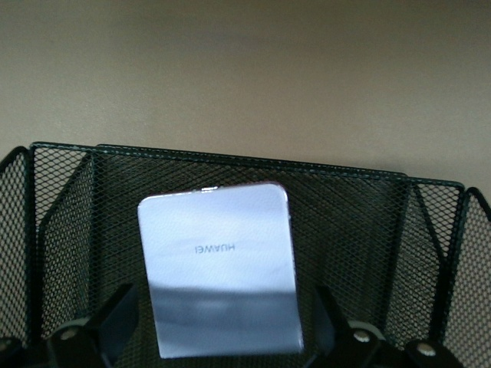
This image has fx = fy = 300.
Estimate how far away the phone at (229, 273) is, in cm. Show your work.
Actual size ≈ 7.0 cm
Edge pixels: (148, 282), (294, 266)
Apparent size = √((294 - 148)² + (282 - 266)²) = 147 px
Depth = focal length × actual size / apparent size = 300 × 7.0 / 147 = 14.3 cm
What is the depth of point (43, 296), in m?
0.177
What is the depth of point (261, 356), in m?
0.238
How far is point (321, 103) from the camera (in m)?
0.229
